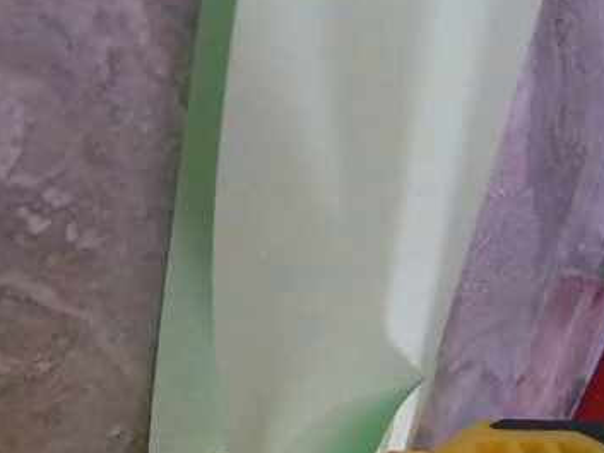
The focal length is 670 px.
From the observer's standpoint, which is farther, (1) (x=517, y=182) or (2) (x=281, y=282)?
(1) (x=517, y=182)

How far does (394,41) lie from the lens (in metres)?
0.101

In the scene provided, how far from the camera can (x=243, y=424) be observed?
0.321 feet

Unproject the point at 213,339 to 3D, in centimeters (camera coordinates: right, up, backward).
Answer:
(-1.2, -1.5, -8.8)

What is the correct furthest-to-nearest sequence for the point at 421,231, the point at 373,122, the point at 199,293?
1. the point at 421,231
2. the point at 373,122
3. the point at 199,293

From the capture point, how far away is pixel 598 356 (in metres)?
0.518

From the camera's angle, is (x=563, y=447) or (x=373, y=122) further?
(x=563, y=447)

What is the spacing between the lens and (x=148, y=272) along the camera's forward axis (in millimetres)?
74

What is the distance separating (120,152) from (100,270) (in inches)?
0.49

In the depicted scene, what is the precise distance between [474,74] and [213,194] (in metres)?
0.073

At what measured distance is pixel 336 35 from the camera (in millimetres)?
88

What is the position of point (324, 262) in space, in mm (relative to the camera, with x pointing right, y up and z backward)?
(3, -6, -102)

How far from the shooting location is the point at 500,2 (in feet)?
0.432

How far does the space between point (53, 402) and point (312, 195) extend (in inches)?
1.72

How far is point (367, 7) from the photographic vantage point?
9.2cm

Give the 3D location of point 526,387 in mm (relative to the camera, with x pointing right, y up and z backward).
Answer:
(101, -72, -299)

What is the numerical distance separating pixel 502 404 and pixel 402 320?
0.501 feet

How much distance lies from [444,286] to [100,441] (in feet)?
0.316

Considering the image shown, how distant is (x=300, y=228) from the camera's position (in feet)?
0.311

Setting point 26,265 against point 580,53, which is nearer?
point 26,265

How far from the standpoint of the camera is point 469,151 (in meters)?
0.142

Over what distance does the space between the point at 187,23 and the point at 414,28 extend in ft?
0.160

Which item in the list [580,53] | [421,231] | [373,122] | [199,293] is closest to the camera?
[199,293]
